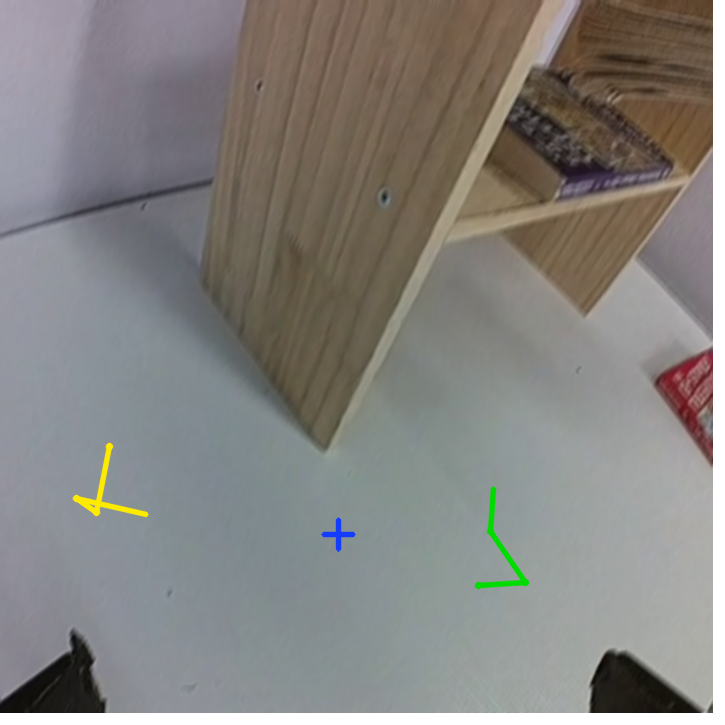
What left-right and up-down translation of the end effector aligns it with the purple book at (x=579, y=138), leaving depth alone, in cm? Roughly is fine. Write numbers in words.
Right: sixteen centimetres, then up: ten centimetres

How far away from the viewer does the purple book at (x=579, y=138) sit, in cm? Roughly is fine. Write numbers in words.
Thirty-five centimetres

